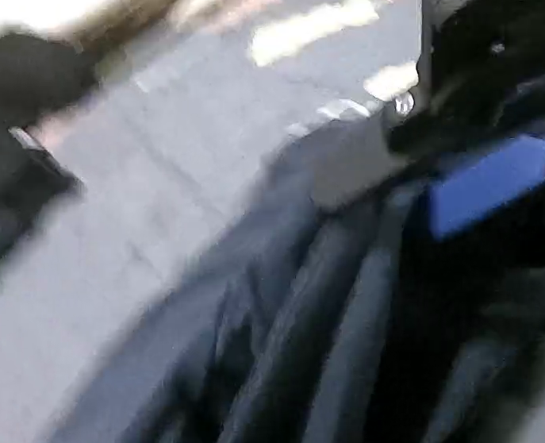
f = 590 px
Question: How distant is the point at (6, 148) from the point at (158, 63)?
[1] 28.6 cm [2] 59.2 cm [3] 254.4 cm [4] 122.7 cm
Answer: [2]

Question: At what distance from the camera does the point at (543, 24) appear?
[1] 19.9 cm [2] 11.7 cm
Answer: [2]

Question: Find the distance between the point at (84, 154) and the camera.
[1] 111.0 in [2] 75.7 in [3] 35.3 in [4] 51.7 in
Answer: [3]

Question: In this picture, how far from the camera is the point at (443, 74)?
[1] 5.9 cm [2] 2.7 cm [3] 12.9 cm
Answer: [3]

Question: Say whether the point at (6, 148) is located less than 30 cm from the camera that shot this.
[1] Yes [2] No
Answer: [2]

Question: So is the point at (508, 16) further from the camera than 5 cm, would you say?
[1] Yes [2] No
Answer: [1]

